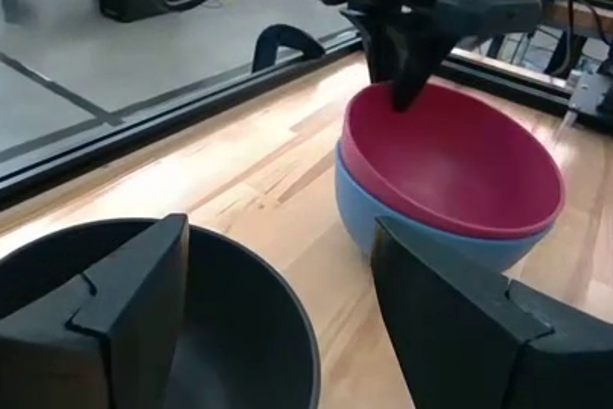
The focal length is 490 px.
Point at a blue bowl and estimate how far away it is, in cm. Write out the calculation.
Pixel: (495, 254)
Edges: (336, 195), (516, 261)
Size in the image = √((516 − 336)² + (261 − 195)²) = 192 px
True size ≈ 11.1 cm
Distance from the camera = focal length × true size / size in the image = 490 × 11.1 / 192 = 28.3 cm
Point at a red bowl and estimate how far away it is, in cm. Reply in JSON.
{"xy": [444, 158], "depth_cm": 38.0}
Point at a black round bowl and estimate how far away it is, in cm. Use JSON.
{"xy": [245, 377], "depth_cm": 24.6}
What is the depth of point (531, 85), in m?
0.720
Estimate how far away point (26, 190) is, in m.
0.372
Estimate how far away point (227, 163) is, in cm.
45.3
